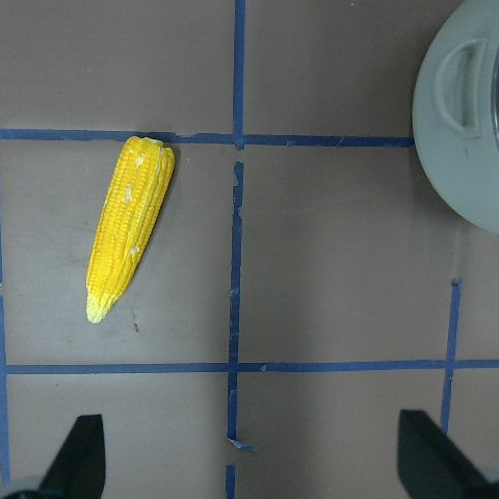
Question: If you stood in front of the camera facing into its lens, which hand would be on the side of the corn: right or left?
Options: right | left
Answer: right

Question: Which way should the camera turn, left or right, for the corn to still be visible after whatever is at the centre of the current view has left the frame?
Options: right | left
Answer: left

